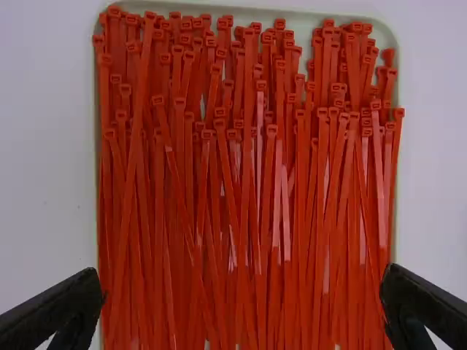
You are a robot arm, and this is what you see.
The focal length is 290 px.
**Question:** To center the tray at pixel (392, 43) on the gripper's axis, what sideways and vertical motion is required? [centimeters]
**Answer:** 13.9 centimeters right, 7.0 centimeters up

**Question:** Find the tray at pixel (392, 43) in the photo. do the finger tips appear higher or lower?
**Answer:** lower

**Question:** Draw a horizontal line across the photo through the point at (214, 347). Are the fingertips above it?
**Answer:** yes

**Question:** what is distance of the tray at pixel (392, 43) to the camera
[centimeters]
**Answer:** roughly 25.8 centimeters

